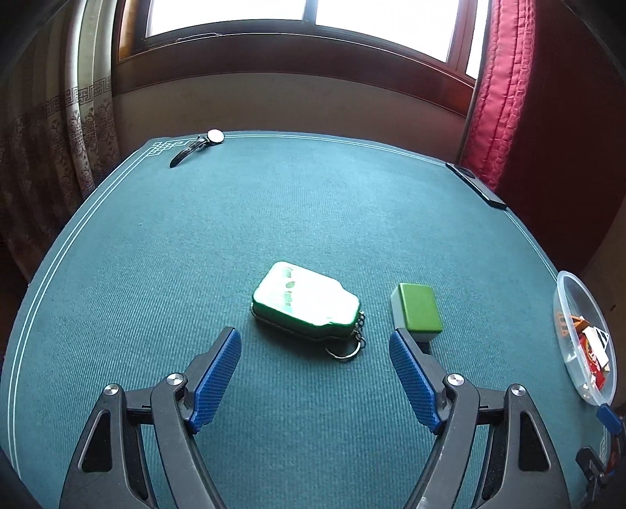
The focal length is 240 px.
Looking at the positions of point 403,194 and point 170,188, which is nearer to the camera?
point 170,188

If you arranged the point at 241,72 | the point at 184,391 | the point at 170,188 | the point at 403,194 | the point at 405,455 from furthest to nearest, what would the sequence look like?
the point at 241,72 > the point at 403,194 > the point at 170,188 > the point at 405,455 > the point at 184,391

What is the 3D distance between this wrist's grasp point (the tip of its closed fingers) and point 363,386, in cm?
4.9

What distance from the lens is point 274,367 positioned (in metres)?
0.135

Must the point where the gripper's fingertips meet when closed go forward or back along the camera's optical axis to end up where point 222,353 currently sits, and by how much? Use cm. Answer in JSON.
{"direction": "back", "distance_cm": 3.9}

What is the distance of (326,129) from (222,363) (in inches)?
24.51

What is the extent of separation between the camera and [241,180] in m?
0.271

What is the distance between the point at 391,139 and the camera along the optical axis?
589 millimetres

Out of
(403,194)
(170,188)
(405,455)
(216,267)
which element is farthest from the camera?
(403,194)

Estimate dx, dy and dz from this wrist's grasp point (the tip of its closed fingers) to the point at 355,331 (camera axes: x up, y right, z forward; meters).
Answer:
(-0.008, 0.027, 0.022)

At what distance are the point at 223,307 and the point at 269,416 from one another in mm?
79

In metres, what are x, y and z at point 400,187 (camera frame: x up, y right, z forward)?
(0.111, 0.122, 0.316)

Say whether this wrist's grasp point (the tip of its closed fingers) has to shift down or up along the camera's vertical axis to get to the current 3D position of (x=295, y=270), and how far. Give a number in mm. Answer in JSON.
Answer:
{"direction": "up", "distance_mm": 32}

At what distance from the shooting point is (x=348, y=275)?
19.2 cm

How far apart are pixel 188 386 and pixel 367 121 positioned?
672 millimetres

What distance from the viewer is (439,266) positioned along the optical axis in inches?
8.52

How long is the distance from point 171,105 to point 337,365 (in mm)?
701

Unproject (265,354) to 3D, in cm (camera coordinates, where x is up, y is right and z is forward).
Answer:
(-5.4, -3.0, 13.9)

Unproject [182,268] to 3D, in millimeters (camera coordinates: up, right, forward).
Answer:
(-2, -105, 173)

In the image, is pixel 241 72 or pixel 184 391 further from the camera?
pixel 241 72

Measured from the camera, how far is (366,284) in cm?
18.8

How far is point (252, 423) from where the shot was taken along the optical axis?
11.0cm

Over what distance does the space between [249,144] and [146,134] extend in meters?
0.431

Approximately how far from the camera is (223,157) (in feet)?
1.041

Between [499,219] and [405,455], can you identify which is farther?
[499,219]

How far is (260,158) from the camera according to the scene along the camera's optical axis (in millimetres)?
319

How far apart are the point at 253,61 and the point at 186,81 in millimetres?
181
